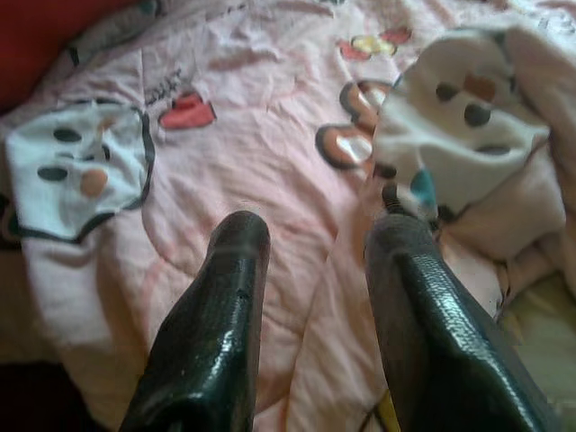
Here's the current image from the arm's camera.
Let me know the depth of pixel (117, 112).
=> approximately 408mm
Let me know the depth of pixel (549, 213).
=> approximately 253mm
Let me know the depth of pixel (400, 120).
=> approximately 282mm
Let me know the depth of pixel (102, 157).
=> approximately 362mm
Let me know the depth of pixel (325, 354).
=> approximately 229mm
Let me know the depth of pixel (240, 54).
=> approximately 494mm
